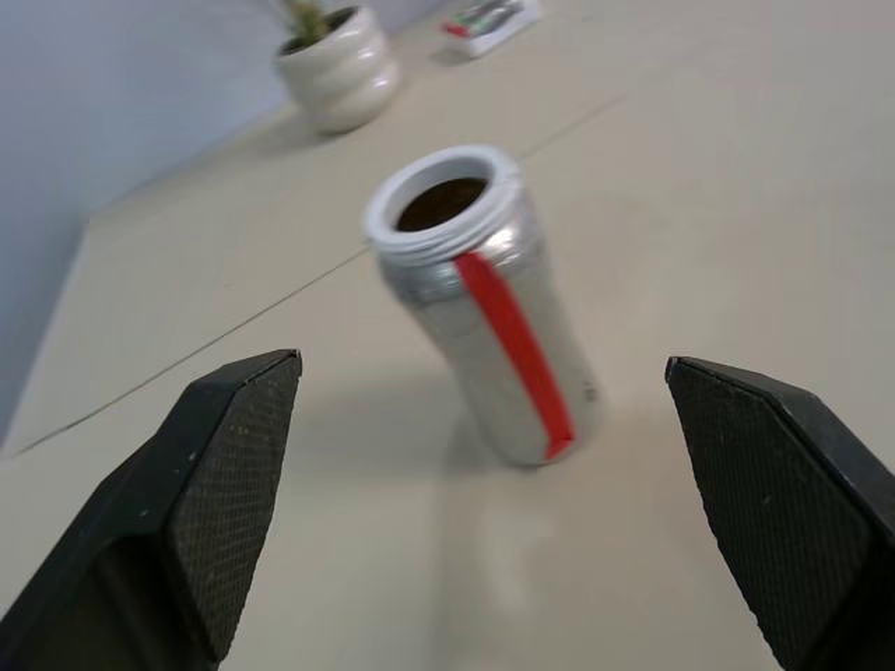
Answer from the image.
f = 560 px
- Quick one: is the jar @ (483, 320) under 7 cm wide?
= Yes.
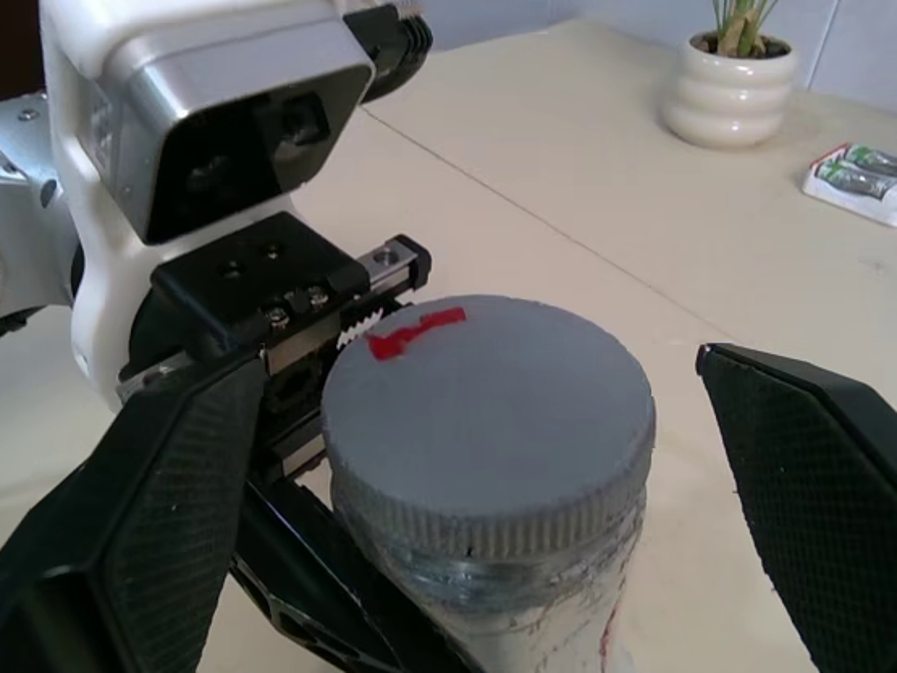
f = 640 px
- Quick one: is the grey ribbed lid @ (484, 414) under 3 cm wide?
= No.
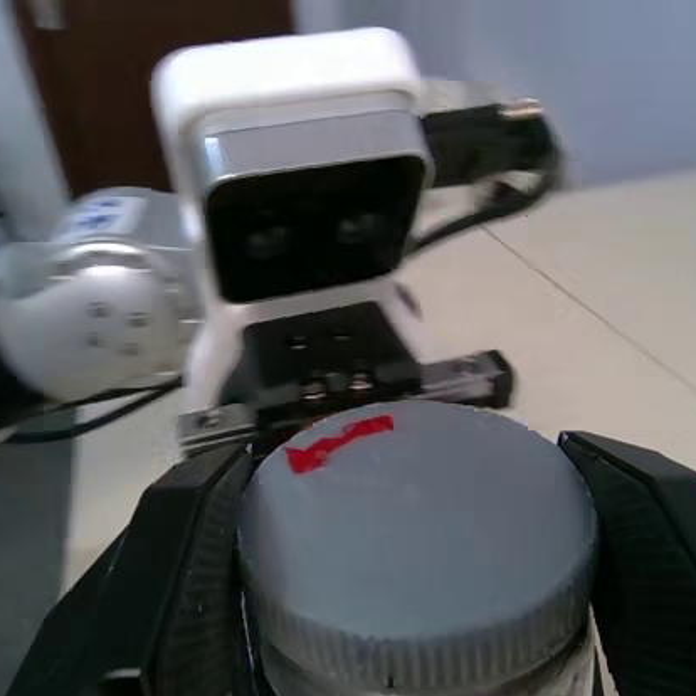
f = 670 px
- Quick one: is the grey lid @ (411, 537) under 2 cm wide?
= No.
